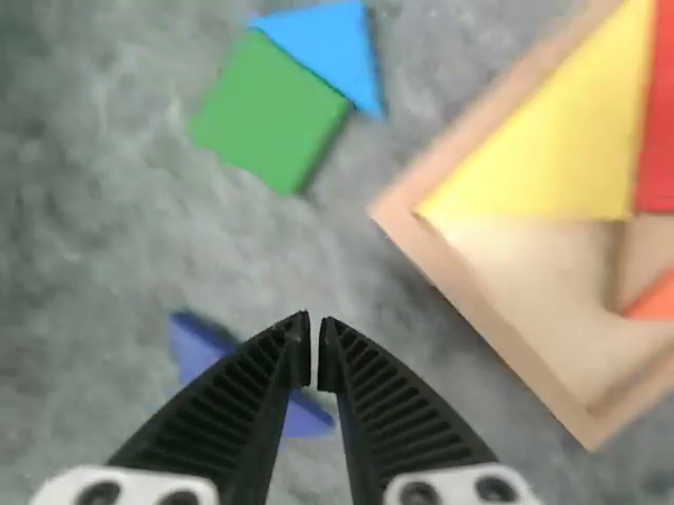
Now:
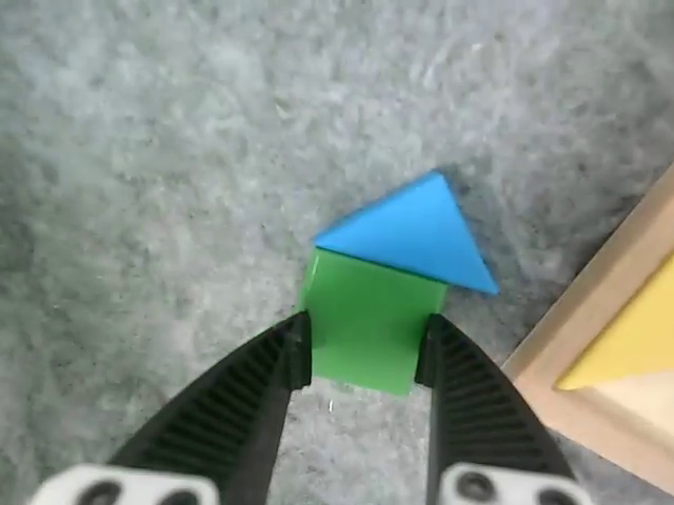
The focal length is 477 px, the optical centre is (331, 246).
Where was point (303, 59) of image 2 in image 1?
out of view
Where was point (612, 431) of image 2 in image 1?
[448, 265]
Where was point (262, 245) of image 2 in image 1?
[199, 24]
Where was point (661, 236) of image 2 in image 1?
[511, 92]
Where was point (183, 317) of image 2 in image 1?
[106, 74]
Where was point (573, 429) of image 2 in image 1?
[418, 256]
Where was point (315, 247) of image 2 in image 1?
[246, 29]
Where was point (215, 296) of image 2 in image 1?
[142, 61]
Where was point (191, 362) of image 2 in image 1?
[100, 122]
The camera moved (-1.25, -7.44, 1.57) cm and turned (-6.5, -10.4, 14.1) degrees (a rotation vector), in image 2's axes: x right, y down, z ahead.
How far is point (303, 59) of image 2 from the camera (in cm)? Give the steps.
Match in image 1: out of view, so can't triangulate
Depth ≈ 11.2 cm
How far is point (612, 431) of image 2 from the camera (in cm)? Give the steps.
Match in image 1: (448, 265)
Lens distortion: small
Corrected for the turn = (448, 265) rotated by (6.5, 10.4, -14.1) degrees = (540, 168)
Shift in y = 168 − 431 = -263 px
Pixels from centre = 168 − 246 = -78 px
Depth = (focal length × move down − pixels from centre × move ahead) ÷ shift = (477 × (-7.44) − (-78) × 1.57) ÷ (-263) = (-3548.88 − (-122.46)) ÷ (-263) = -3426.42 ÷ (-263) = 13.0 cm
